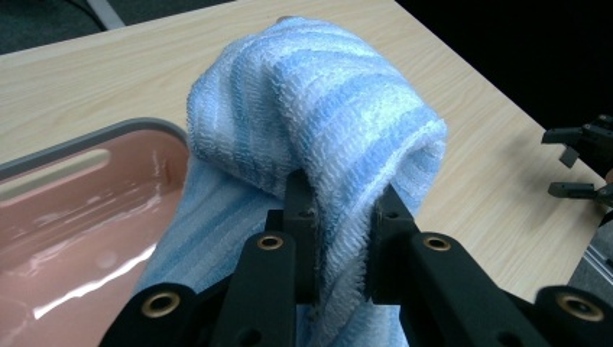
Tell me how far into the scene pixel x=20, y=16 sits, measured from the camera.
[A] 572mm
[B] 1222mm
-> B
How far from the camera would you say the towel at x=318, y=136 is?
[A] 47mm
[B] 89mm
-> B
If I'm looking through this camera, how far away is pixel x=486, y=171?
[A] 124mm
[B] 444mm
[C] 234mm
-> B
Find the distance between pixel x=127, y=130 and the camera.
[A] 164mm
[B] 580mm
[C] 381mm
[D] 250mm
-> D
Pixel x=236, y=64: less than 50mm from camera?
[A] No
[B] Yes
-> A
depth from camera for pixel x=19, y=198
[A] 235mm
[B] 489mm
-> A
